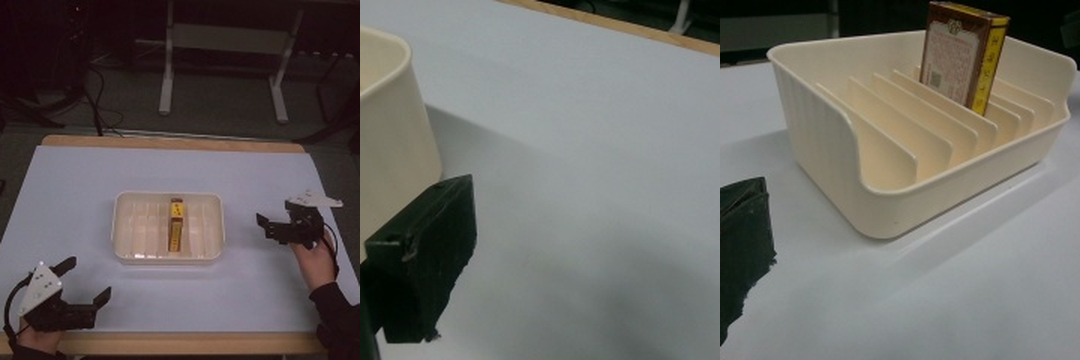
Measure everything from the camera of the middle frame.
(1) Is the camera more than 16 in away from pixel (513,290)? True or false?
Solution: false
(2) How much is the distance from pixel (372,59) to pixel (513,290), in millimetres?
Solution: 148 mm
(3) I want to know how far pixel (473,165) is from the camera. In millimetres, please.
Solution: 237 mm
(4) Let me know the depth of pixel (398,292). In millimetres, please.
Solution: 67 mm
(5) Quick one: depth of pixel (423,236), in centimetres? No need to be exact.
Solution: 7 cm
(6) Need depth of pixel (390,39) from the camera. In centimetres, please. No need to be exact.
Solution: 17 cm
